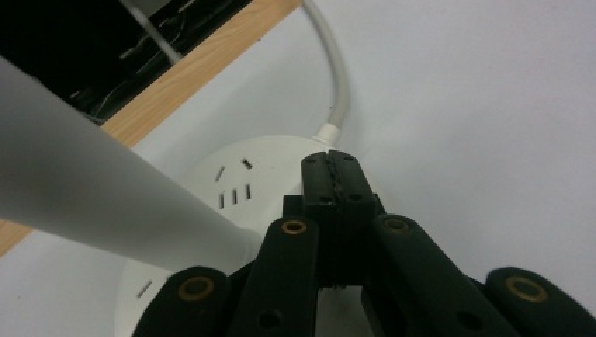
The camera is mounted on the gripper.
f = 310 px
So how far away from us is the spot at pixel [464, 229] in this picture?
11.9 centimeters.
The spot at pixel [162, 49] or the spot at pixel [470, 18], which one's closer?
The spot at pixel [470, 18].
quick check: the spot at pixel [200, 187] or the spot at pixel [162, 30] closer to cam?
The spot at pixel [200, 187].
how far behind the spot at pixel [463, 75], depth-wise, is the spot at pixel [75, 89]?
125.9 centimeters.
